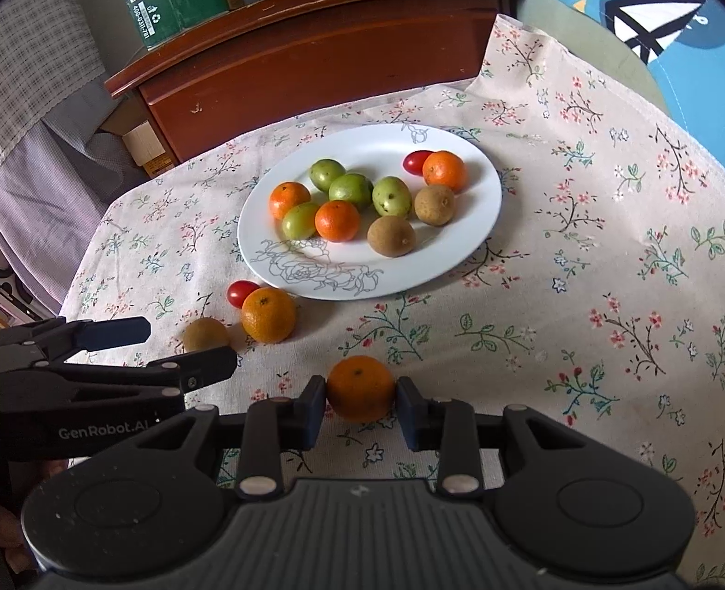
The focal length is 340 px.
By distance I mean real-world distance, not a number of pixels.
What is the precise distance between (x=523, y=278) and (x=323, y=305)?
12.4cm

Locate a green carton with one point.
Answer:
(169, 15)

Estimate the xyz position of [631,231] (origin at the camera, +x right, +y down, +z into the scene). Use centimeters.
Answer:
(20.0, -4.8, 19.4)

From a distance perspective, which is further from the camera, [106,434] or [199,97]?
[199,97]

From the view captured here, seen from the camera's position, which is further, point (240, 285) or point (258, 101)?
point (258, 101)

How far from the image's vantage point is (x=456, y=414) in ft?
0.285

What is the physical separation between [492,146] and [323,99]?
20.5 cm

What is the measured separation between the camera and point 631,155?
184 mm

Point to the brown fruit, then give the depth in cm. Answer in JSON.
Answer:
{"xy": [204, 332], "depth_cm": 19.5}

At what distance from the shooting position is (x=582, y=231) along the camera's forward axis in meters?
0.207

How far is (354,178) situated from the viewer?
0.236 metres

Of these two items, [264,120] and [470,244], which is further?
[264,120]

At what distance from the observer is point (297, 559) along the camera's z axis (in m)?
0.038

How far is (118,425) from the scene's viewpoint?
88 millimetres

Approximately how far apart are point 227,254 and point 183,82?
0.239 meters

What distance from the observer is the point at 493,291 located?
0.627 feet

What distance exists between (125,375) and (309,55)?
0.355 meters

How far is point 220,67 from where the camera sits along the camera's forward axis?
11.78 inches

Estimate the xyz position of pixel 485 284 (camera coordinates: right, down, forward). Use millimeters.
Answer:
(72, -7, 194)
